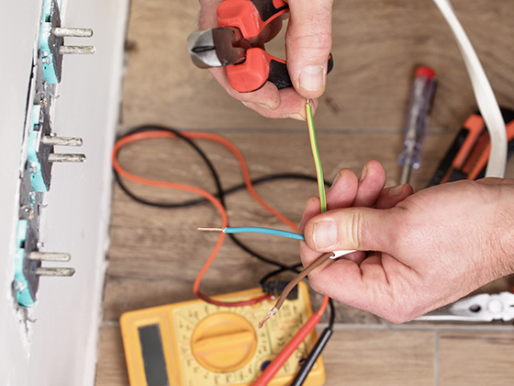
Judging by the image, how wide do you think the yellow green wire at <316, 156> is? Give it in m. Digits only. 0.003
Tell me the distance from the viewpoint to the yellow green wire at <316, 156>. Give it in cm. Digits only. 53.4
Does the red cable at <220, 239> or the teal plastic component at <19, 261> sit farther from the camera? red cable
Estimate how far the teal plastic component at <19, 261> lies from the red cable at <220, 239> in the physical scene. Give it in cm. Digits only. 19.9
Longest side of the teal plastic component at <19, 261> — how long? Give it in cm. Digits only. 4.5
